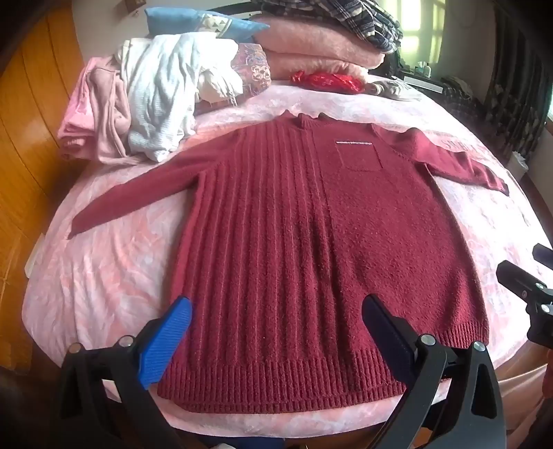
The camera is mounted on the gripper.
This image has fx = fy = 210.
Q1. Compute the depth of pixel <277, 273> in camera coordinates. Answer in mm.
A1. 277 mm

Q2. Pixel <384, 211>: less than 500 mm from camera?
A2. Yep

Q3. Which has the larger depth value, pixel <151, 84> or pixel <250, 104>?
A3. Pixel <250, 104>

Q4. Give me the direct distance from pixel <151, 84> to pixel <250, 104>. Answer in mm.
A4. 344 mm

